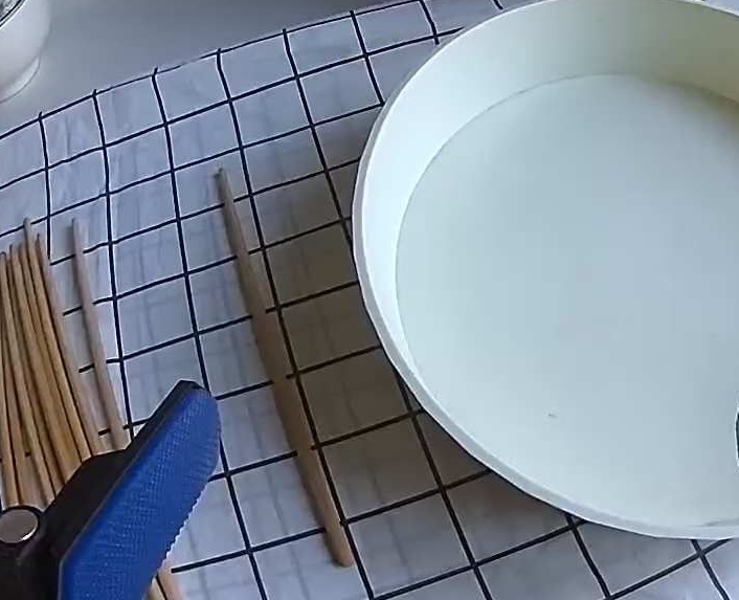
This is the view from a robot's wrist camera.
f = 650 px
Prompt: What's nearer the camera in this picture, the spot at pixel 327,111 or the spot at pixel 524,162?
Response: the spot at pixel 524,162

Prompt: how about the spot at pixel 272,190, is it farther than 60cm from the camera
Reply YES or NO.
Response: NO

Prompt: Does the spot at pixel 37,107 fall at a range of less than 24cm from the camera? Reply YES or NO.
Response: NO

